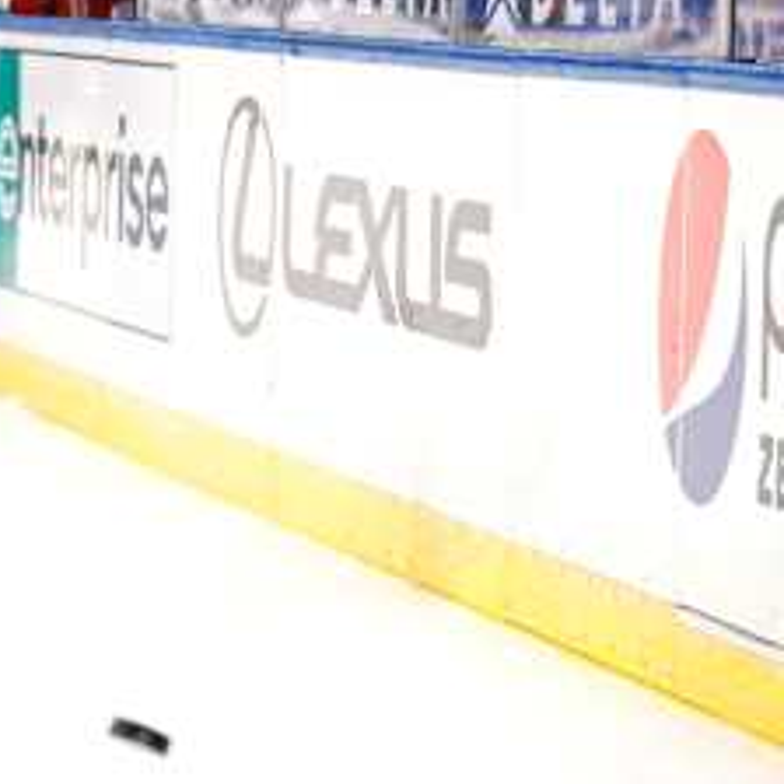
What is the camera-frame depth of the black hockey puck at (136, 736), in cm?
734.0
